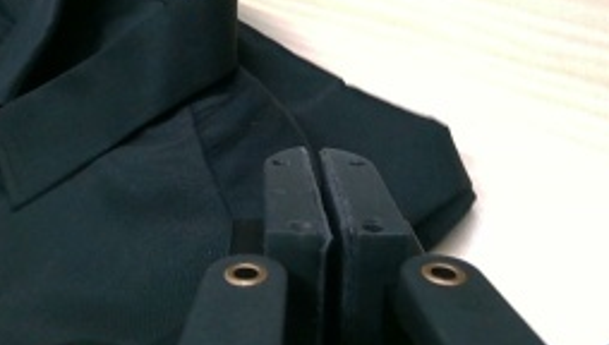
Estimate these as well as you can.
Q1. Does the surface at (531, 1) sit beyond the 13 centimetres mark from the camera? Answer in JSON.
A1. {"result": true}

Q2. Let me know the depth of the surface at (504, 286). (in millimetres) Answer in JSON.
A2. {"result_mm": 183}

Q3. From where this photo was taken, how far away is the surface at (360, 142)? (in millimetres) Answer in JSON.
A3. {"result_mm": 212}

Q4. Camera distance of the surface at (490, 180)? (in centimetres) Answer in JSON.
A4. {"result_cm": 20.8}

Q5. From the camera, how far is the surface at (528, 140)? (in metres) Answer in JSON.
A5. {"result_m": 0.217}

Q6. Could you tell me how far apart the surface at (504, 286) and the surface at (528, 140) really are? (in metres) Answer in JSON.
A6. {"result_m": 0.066}

